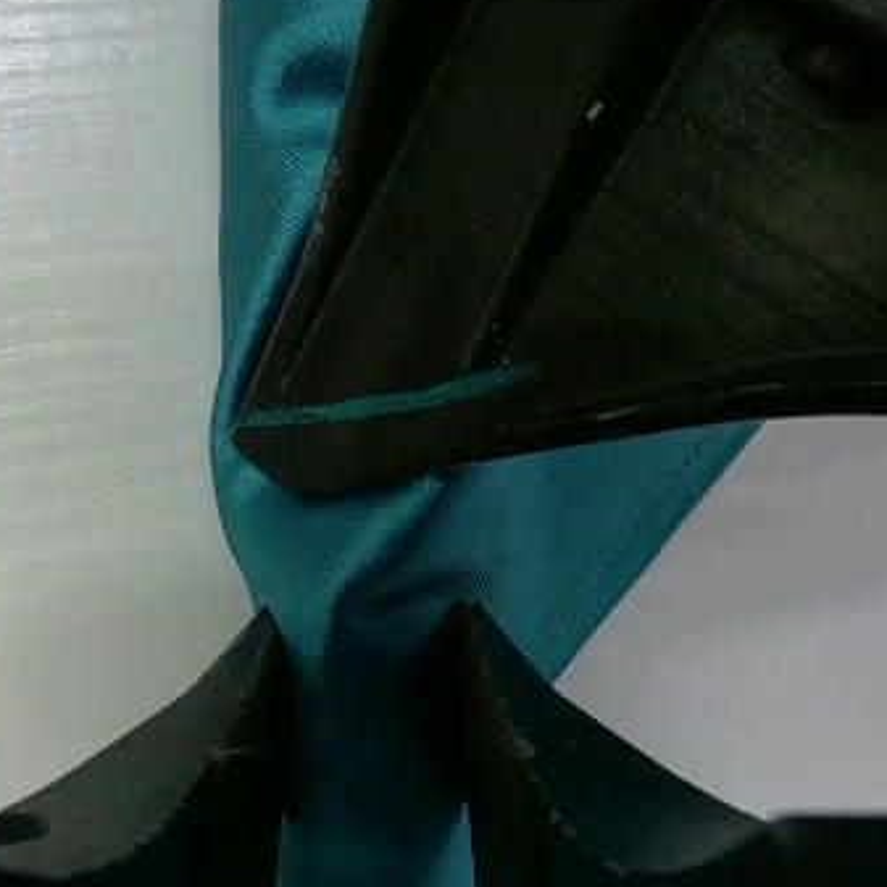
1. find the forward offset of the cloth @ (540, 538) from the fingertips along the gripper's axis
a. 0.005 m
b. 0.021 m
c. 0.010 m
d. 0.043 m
b.
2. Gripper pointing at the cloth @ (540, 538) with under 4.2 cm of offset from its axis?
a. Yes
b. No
a.
